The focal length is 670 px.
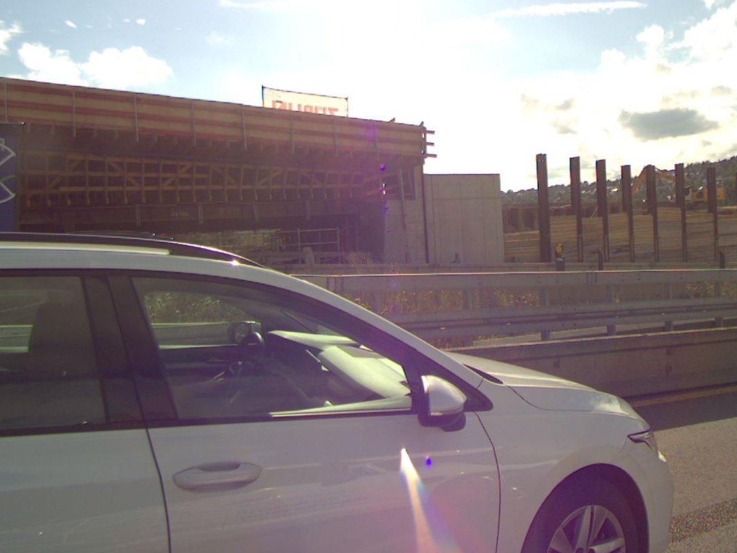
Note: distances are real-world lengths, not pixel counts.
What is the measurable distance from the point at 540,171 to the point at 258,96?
1427 centimetres

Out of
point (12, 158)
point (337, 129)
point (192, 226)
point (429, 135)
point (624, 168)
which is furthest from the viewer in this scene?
point (192, 226)

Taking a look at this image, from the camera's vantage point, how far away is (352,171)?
29509 millimetres

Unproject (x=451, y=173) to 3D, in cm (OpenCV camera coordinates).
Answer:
(367, -440, 2930)

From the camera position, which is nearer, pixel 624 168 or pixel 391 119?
pixel 391 119

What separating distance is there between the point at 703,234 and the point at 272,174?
2521cm

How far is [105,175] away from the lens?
2556 cm

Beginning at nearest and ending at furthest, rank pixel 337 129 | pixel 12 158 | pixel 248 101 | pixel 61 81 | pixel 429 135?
pixel 12 158 → pixel 61 81 → pixel 248 101 → pixel 337 129 → pixel 429 135

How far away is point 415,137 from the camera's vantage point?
2688cm

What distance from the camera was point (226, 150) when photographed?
24.5 metres

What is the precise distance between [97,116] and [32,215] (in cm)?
695

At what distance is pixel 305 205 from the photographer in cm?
2698

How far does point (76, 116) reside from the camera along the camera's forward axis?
20.5 metres

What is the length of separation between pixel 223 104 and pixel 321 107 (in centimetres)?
381

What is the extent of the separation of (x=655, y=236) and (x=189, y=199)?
2460cm

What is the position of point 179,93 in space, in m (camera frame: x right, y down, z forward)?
(-6.28, -5.84, 22.07)

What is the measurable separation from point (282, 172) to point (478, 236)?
31.5ft

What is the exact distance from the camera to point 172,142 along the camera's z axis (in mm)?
23945

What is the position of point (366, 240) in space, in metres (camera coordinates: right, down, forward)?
(-0.06, -1.48, 28.34)

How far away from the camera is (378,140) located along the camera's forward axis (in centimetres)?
2610

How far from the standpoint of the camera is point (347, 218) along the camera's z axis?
2895 cm

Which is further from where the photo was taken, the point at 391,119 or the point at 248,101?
the point at 391,119

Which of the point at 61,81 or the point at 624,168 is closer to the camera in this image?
the point at 61,81
